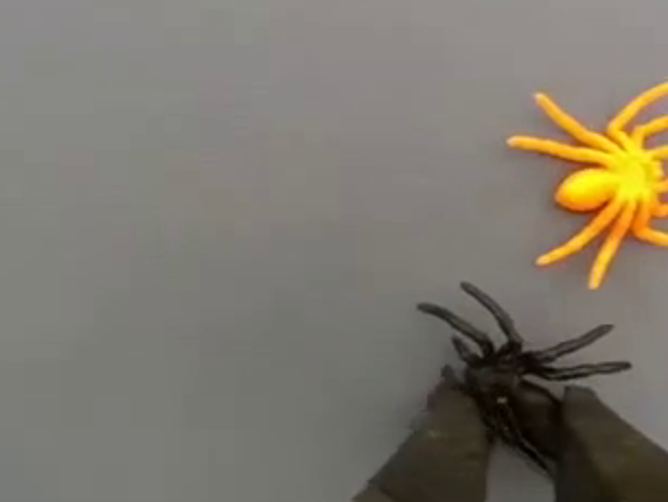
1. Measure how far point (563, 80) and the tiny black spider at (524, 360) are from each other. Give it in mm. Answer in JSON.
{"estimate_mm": 41}
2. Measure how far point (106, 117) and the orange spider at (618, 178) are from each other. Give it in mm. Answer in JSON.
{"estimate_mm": 73}
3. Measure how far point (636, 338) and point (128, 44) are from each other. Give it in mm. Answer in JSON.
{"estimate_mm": 84}
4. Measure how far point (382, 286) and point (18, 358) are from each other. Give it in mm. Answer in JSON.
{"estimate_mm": 51}
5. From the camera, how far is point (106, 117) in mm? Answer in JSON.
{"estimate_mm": 103}
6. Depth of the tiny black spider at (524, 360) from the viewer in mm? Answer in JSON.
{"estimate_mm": 100}
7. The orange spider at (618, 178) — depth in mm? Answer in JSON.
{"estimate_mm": 99}
